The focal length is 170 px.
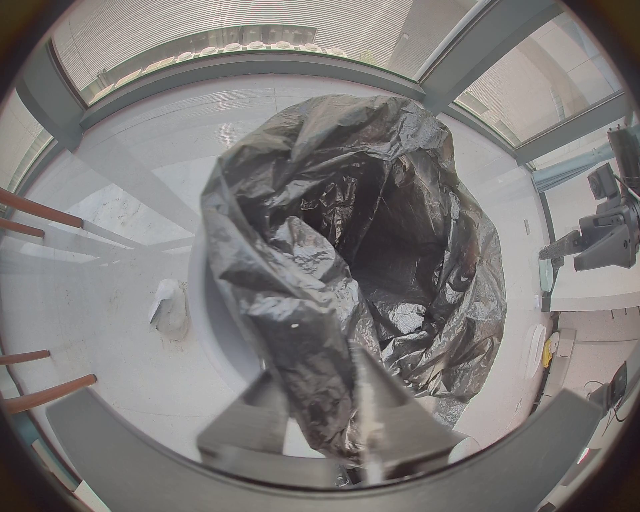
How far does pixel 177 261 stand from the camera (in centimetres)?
28.6

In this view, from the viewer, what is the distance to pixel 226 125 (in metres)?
0.34

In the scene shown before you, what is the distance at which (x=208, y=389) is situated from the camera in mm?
267

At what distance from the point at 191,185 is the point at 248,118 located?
22.7cm

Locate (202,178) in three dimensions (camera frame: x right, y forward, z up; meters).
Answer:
(-0.255, 0.313, 0.170)

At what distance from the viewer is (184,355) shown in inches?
10.44

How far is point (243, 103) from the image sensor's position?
35.3 centimetres

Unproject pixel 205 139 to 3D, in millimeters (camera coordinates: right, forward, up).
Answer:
(-276, 321, 283)

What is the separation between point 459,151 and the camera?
0.58 meters

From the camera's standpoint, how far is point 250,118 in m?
0.35

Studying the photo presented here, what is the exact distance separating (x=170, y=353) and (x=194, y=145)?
0.47 meters

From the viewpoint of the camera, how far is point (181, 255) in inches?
11.38

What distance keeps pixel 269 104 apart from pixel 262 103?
0.066 feet

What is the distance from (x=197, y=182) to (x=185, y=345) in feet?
1.12

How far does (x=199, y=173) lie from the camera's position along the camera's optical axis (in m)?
0.31

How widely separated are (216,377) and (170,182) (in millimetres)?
427

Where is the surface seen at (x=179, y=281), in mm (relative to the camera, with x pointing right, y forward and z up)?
(-277, 283, -49)
